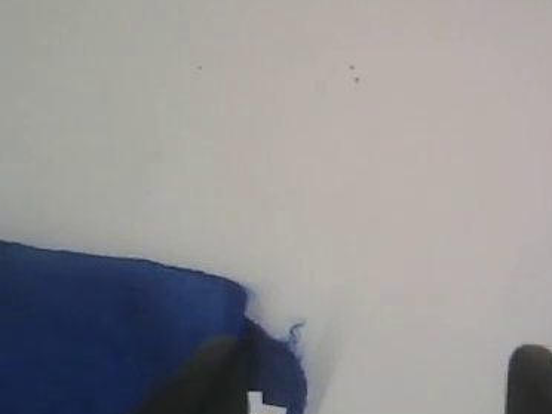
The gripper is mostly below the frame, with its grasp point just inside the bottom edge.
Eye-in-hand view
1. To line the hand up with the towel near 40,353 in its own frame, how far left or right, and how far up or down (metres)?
left: 0.104 metres, down: 0.053 metres
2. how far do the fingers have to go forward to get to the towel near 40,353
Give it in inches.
3.9 inches
